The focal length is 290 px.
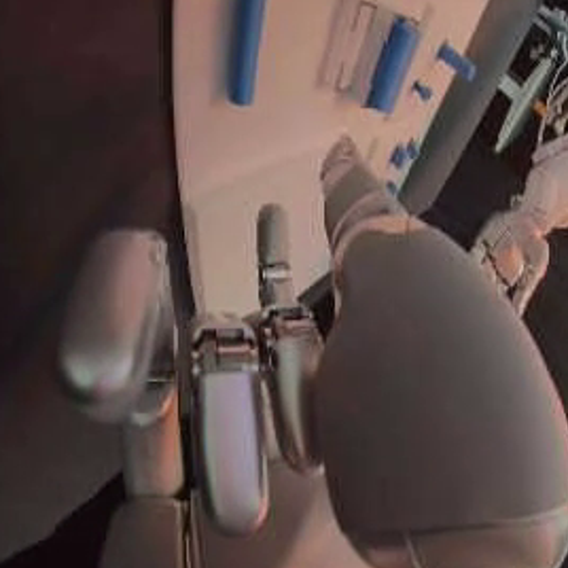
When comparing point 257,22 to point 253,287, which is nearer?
point 257,22

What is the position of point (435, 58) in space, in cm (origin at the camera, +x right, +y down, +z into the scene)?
(16.1, -20.6, 25.1)

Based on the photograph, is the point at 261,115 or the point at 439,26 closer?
the point at 261,115

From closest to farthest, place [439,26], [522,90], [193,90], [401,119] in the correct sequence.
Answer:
[193,90], [439,26], [401,119], [522,90]

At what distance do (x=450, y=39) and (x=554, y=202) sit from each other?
9.68 inches

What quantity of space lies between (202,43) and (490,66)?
0.57 m

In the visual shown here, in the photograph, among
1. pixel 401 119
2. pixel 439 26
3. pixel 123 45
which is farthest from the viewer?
pixel 401 119

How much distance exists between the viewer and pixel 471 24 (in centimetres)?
25.5

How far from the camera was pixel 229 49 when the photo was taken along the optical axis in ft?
0.43

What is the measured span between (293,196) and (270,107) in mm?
88

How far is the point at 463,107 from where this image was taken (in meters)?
0.44

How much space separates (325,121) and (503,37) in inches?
18.33

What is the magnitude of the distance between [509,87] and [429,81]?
142.1 cm

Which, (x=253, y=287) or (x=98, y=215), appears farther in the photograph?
(x=253, y=287)

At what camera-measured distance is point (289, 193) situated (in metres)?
0.25

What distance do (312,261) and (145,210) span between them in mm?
248

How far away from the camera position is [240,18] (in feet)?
0.37

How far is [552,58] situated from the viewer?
0.84 metres

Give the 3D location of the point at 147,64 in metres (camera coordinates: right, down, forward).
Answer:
(-0.066, -0.079, 0.111)

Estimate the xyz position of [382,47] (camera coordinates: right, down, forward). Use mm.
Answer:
(68, -142, 176)

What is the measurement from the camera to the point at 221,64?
0.437 ft

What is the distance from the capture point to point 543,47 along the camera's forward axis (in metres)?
0.86

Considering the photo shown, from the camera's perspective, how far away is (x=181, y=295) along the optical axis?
23.0 centimetres
